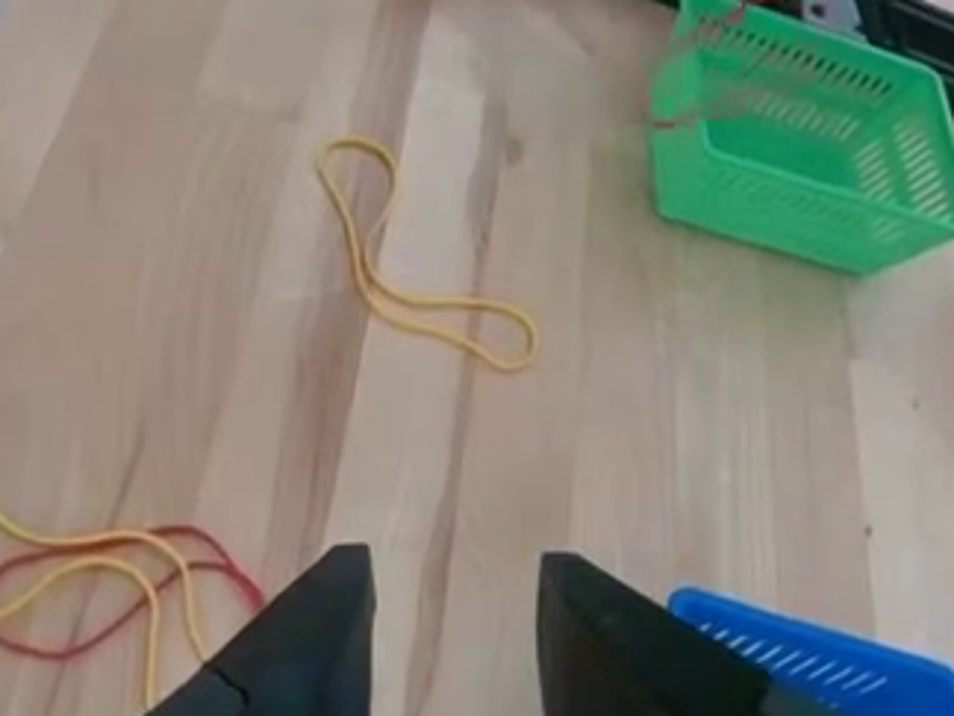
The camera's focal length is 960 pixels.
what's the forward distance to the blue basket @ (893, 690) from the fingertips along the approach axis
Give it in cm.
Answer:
17.7
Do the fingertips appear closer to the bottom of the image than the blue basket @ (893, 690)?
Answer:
No.
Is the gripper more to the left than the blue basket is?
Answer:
Yes.
